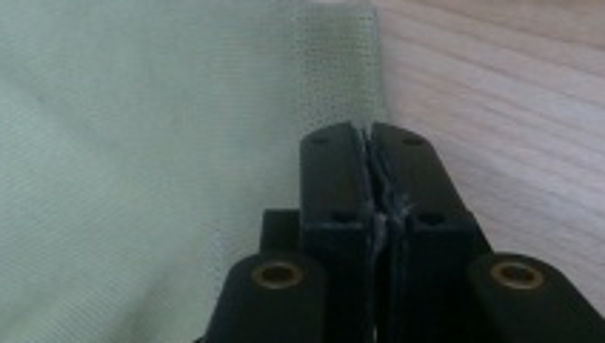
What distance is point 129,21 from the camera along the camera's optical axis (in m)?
0.124

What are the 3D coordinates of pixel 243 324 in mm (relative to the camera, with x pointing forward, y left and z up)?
(64, 6, -15)

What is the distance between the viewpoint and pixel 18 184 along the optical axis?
118 mm

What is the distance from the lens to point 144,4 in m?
0.125

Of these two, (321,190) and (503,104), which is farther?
(503,104)

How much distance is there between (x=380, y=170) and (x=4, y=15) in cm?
8.7

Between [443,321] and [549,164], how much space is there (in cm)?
5.3

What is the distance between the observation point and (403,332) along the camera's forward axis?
78mm

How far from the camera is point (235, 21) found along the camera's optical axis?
12.4cm

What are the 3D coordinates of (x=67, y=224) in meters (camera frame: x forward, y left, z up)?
(0.116, 0.044, -0.010)

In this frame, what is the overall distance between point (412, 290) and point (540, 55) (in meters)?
0.068

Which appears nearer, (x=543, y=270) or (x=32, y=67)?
(x=543, y=270)

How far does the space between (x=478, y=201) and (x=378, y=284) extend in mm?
44

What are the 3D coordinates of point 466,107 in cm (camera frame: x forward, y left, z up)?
(12.0, -3.2, 1.2)

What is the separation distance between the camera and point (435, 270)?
0.246 ft

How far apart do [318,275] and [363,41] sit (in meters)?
0.065

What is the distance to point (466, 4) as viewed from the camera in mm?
124

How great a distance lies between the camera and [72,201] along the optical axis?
0.383 feet

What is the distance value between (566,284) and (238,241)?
60 millimetres

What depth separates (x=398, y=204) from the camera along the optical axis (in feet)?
0.261
